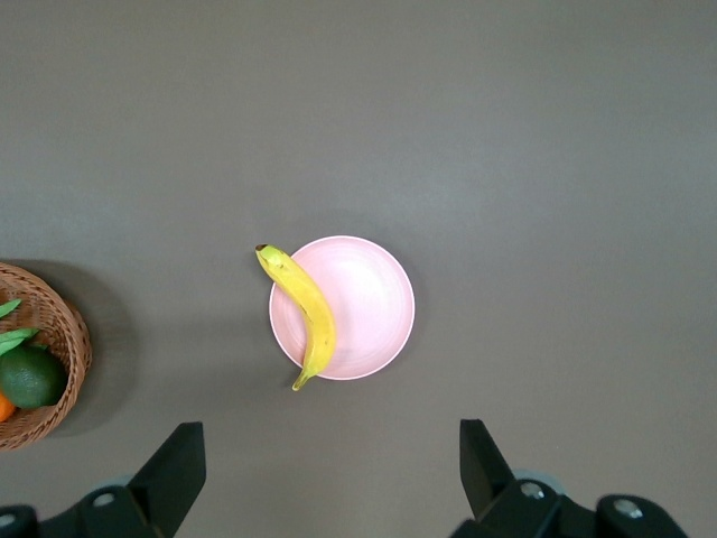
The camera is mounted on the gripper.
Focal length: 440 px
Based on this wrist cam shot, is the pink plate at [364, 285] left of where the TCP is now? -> No.
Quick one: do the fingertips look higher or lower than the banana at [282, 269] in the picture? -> Lower.
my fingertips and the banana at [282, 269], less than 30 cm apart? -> No.
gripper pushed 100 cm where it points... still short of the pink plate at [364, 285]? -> No.
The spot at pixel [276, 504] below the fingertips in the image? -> Yes.
